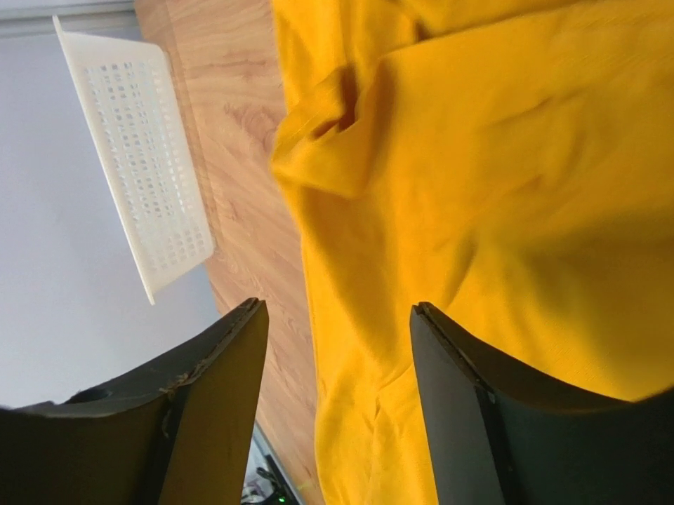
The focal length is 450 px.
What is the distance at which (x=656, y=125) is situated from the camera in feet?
0.360

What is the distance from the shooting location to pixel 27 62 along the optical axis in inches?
25.53

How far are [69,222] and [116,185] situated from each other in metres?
0.289

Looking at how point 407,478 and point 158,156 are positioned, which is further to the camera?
point 158,156

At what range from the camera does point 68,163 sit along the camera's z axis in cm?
71.0

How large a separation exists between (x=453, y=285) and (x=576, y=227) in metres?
0.069

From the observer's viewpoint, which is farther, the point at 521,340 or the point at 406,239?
the point at 406,239

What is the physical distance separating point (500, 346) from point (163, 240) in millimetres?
496

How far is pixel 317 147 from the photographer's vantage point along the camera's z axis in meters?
0.222

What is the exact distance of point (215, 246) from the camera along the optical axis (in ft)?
2.090

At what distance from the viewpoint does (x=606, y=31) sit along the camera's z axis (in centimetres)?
11.2

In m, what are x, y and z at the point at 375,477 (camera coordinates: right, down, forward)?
(0.030, 0.174, 0.349)

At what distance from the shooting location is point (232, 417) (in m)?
0.099

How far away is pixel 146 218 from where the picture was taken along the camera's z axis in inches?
21.97

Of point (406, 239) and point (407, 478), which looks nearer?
point (406, 239)

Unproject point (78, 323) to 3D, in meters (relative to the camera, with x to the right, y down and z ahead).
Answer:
(-0.453, 0.125, 0.791)

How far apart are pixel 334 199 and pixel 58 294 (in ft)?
2.296
